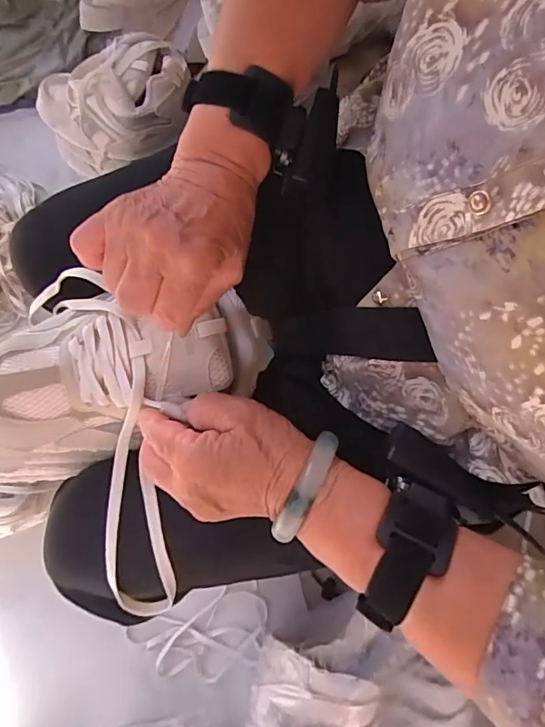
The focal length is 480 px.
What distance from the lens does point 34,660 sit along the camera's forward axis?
800 millimetres

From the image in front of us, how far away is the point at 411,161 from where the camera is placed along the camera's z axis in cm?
21.4

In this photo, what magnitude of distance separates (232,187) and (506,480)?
22.6 cm

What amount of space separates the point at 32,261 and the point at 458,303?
1.239 ft

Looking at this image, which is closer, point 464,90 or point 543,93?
point 543,93

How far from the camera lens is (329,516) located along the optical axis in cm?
26.9

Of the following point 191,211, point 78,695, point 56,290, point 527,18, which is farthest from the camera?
point 78,695

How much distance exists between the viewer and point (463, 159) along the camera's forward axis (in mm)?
192

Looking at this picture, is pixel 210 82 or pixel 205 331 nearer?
pixel 210 82

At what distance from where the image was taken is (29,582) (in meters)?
0.81

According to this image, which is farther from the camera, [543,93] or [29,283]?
[29,283]

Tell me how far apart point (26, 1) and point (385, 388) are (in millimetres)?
998

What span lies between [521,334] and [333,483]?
0.14 meters

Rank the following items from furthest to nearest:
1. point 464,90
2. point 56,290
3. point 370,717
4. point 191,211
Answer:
point 370,717
point 56,290
point 191,211
point 464,90

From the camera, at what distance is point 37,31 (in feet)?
2.69

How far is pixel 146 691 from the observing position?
78.7 centimetres

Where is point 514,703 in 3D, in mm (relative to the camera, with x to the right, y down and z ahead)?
(102, 138, 225)

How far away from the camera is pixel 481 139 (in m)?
0.18

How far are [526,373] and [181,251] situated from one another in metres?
0.17

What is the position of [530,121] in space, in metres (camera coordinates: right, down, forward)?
(0.100, -0.094, 0.167)

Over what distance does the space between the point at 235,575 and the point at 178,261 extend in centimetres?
25.3

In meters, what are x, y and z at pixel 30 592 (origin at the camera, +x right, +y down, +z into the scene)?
(-0.365, 0.334, 0.813)

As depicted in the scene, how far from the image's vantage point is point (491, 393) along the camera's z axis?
211 mm
